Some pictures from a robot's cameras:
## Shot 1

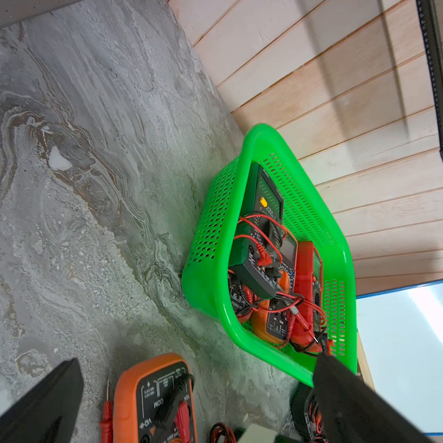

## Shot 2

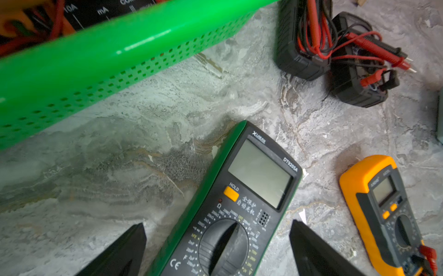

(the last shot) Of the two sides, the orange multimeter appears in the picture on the right.
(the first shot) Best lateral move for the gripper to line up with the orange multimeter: left.
